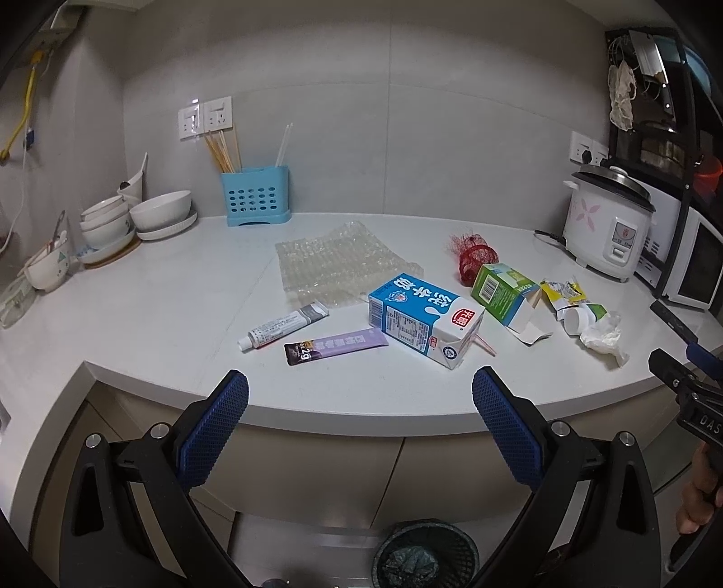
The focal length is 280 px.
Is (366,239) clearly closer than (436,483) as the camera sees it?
No

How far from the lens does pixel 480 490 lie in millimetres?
407

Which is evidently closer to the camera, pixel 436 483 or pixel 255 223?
pixel 436 483

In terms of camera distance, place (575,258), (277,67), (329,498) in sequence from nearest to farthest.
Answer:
(329,498), (277,67), (575,258)

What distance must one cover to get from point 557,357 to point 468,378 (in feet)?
0.430

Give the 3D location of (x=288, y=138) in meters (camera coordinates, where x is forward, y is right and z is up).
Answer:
(0.569, -0.167, 0.378)

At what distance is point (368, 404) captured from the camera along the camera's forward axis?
224mm

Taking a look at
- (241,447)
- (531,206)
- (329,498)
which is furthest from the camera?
(531,206)

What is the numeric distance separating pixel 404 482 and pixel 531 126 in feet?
2.693

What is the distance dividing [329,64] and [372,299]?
56.6cm

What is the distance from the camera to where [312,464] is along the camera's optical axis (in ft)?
1.043

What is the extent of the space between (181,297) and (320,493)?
0.398 m

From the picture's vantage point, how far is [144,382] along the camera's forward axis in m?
0.220

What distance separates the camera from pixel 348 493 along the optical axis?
39.3cm

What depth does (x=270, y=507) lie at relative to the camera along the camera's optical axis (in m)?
0.516

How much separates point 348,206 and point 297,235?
0.601 feet

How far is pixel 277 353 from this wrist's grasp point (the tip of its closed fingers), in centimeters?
16.4

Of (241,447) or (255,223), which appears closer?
(241,447)

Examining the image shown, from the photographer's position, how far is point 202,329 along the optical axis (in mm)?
295

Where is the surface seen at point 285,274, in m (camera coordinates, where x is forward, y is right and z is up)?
(0.397, -0.107, 0.033)

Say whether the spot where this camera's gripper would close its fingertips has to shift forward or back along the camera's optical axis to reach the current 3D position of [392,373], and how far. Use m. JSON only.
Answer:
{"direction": "forward", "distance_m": 0.122}

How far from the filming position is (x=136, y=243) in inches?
20.90

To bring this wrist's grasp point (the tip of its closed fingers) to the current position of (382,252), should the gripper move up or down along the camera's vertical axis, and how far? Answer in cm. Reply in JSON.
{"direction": "up", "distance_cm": 10.7}

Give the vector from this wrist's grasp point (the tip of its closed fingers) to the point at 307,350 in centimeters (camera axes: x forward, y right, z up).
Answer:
(13.7, -5.0, -1.7)

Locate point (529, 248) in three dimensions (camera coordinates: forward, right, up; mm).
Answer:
(552, 396, 114)

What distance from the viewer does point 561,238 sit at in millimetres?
552

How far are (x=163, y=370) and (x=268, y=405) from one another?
13.2 centimetres
